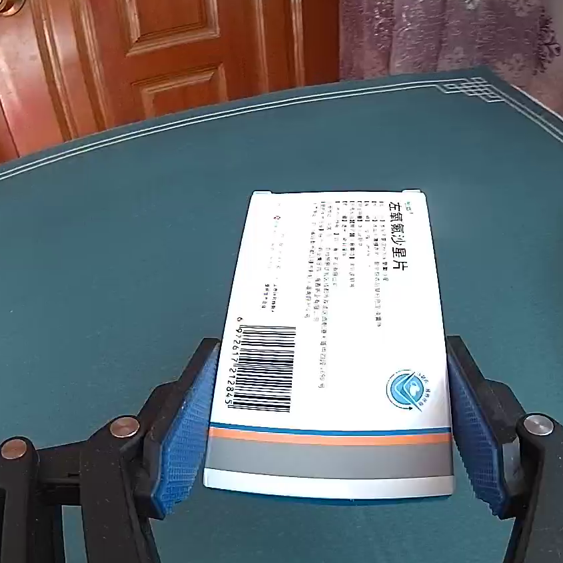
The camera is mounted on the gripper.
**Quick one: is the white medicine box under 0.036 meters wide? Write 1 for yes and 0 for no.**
0

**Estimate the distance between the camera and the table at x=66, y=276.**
0.251 meters

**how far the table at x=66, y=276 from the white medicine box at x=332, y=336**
0.240 meters

